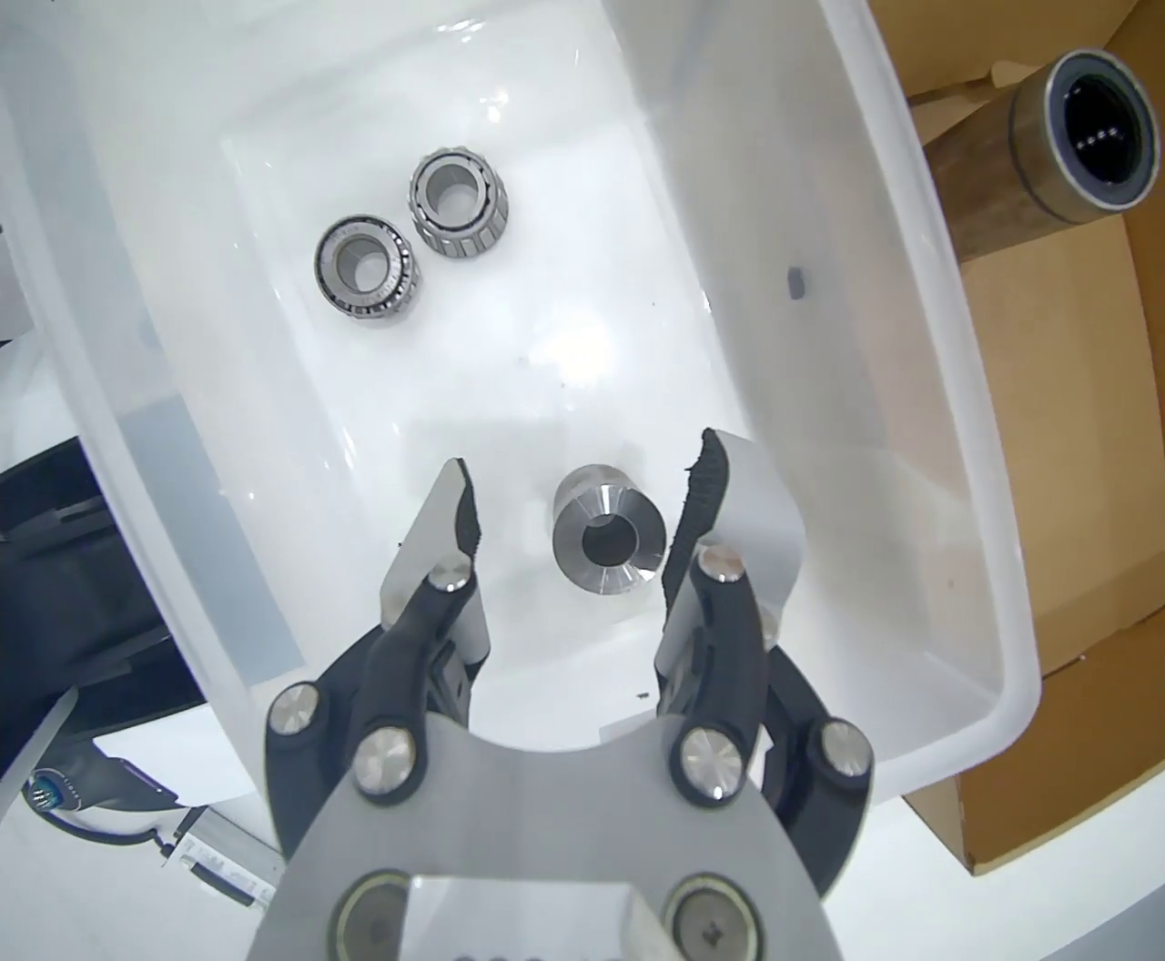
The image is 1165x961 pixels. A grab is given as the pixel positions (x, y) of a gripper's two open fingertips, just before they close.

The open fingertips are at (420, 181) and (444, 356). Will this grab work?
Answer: No

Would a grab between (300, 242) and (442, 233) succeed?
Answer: No

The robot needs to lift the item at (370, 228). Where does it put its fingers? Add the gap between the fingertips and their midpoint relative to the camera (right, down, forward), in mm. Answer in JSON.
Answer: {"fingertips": [[348, 181], [398, 366]], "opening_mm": 76, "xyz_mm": [-81, -76, 174]}

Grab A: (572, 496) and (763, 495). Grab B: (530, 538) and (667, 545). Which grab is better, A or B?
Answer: B

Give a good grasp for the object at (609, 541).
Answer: [[531, 541], [672, 493]]

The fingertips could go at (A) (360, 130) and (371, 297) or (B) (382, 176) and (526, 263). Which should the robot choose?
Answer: B

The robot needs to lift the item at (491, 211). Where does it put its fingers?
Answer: [[451, 294], [473, 124]]

